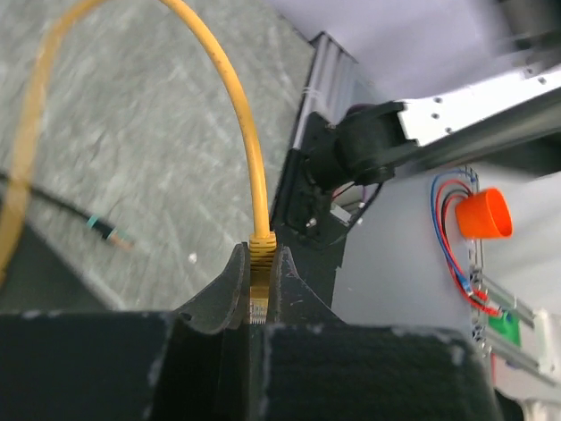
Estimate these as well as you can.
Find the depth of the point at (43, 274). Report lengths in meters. 0.258 metres
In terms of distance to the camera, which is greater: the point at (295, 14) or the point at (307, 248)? the point at (295, 14)
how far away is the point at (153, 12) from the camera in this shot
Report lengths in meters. 0.413 metres
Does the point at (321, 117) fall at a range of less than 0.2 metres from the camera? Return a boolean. false
